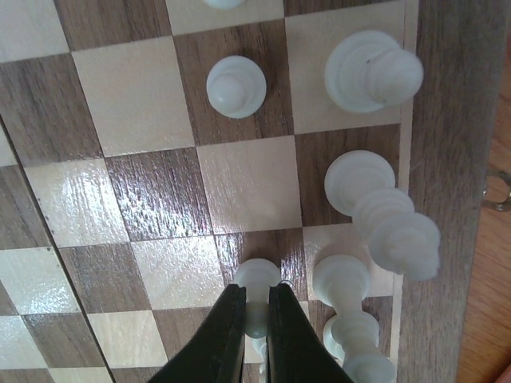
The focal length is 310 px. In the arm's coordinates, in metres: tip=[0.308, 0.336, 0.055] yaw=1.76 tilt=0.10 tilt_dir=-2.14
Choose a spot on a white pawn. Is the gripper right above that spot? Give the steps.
White pawn: at (258, 274)
Going straight down, the gripper lands at: (259, 301)
Offset right in the image ≈ -0.001 m
Offset up in the image ≈ 0.005 m
Image right, in the arm's axes = (cos(yaw), sin(yaw)) = (cos(1.76), sin(1.76)) = (-0.188, 0.982)
Image up, in the arm's axes = (-sin(yaw), cos(yaw)) = (-0.982, -0.188)
Move = offset right × image right + offset up × image up = -0.001 × (-0.188, 0.982) + 0.005 × (-0.982, -0.188) = (-0.005, -0.002) m
Target = tip + move = (0.308, 0.336) + (-0.005, -0.002) = (0.303, 0.334) m
Distance to move = √((-0.005)² + (-0.002)²) = 0.005 m
Lined up (within 0.02 m)? 0.005 < 0.02, so yes
